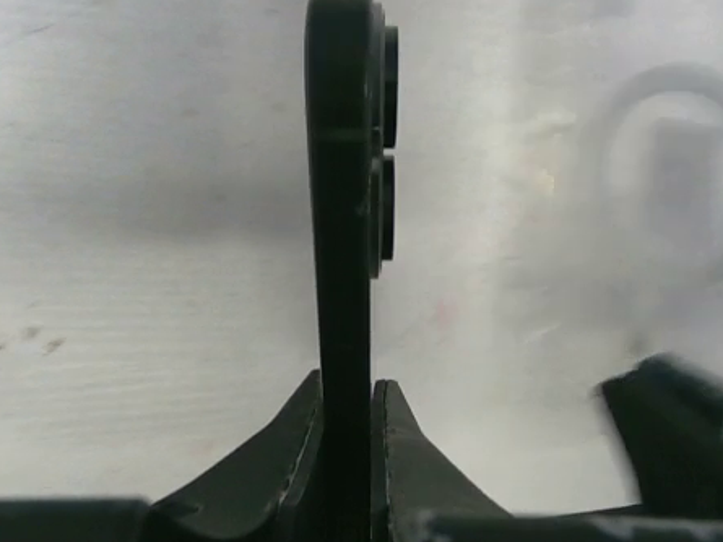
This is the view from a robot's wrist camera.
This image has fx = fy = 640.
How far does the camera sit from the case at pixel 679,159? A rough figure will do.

around 23cm

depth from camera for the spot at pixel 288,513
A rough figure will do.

around 7cm

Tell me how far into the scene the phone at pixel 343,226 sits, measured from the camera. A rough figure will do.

around 9cm

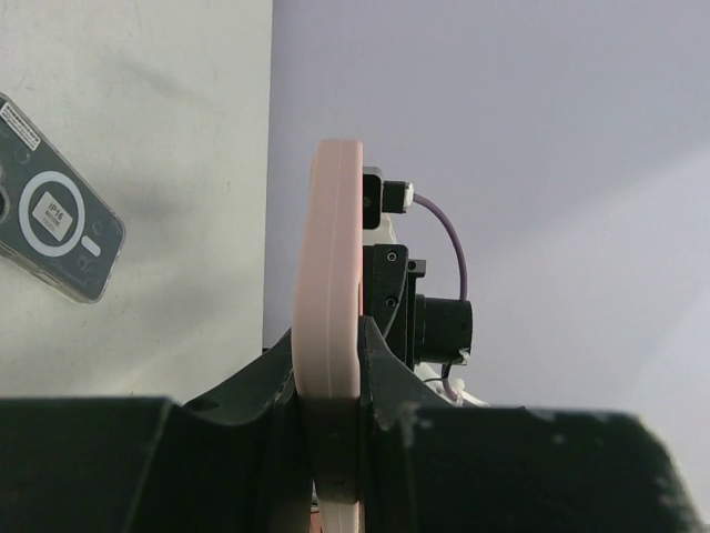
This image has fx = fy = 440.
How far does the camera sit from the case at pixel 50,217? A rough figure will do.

around 28cm

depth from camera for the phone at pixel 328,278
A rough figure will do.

around 8cm

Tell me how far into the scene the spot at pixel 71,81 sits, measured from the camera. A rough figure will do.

around 31cm

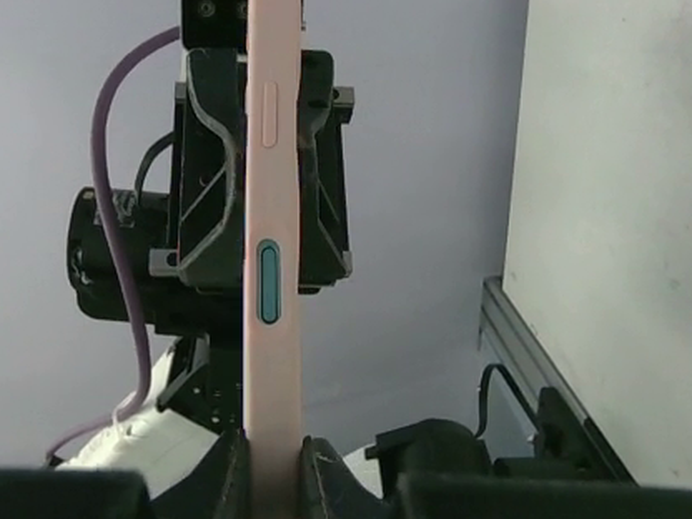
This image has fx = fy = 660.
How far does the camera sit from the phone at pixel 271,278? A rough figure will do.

around 14cm

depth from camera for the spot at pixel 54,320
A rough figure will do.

around 69cm

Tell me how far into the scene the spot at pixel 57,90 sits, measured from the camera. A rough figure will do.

around 58cm

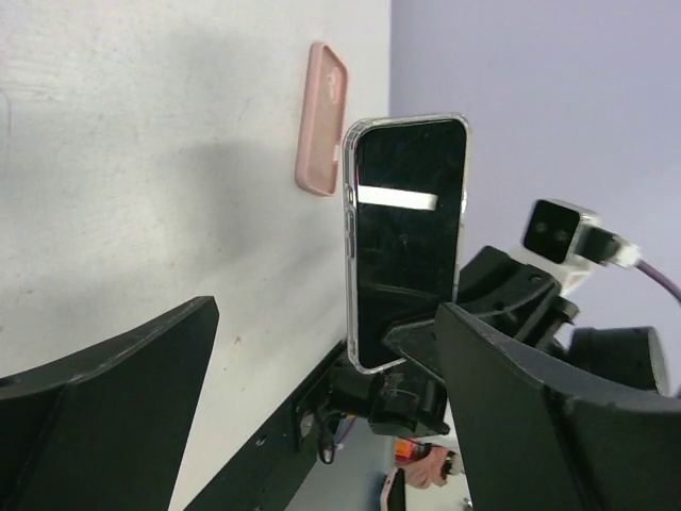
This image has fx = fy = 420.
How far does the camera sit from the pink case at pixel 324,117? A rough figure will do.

around 45cm

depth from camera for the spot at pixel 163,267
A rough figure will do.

around 28cm

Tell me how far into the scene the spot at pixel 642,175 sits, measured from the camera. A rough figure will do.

around 60cm

